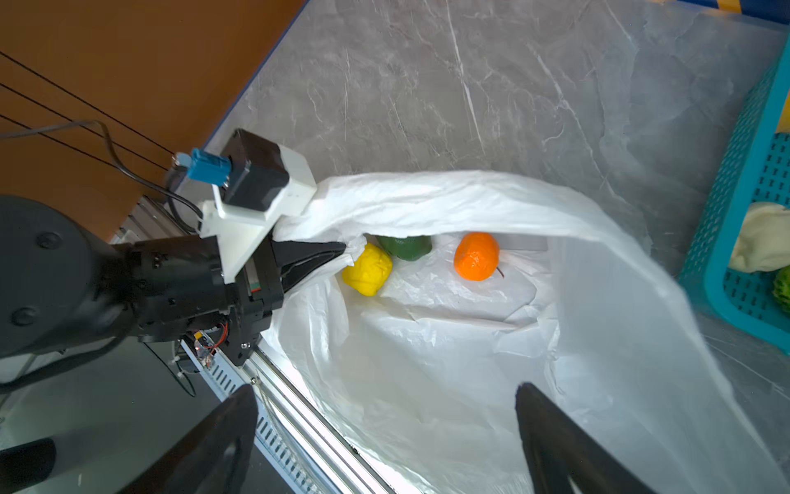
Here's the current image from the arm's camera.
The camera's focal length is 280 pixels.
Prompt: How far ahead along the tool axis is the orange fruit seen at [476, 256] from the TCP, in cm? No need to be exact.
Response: 25 cm.

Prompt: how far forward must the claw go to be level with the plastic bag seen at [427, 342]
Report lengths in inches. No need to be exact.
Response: 9 in.

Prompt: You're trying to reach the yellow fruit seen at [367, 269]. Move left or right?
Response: Left.

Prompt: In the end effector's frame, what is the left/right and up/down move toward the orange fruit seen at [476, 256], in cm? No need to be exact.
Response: Right 11 cm; down 8 cm.

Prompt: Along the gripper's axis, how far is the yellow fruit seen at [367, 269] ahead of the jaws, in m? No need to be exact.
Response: 0.26 m.

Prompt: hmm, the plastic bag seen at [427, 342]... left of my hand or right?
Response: Right.

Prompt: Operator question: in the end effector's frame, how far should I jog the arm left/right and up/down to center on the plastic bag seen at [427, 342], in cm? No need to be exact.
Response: Right 5 cm; down 20 cm.

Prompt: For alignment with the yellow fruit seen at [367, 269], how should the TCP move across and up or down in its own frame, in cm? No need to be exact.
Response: Left 3 cm; down 11 cm.

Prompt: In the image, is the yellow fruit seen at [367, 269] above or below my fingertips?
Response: Above.

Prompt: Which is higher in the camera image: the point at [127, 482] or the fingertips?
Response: The fingertips.

